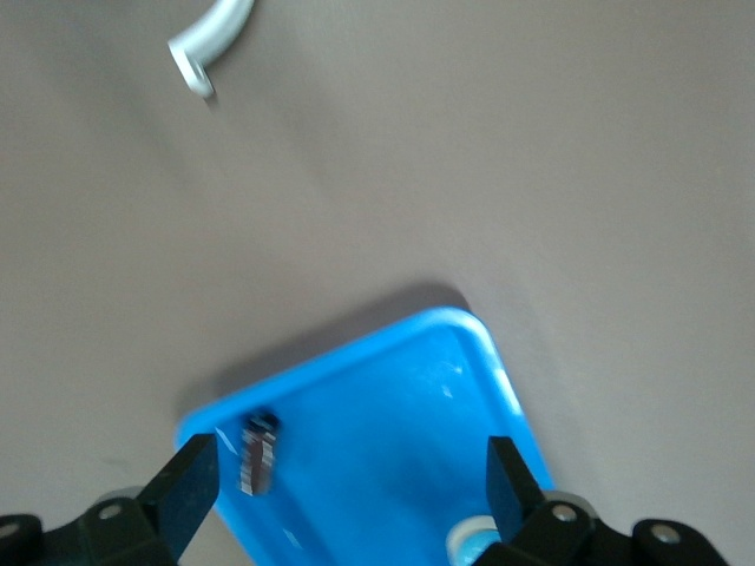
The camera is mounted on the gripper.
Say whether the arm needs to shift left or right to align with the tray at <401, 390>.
Right.
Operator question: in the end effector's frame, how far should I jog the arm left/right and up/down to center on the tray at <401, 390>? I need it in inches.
1.1 in to the right; 1.7 in down.
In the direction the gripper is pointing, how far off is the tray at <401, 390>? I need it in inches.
~8.4 in.
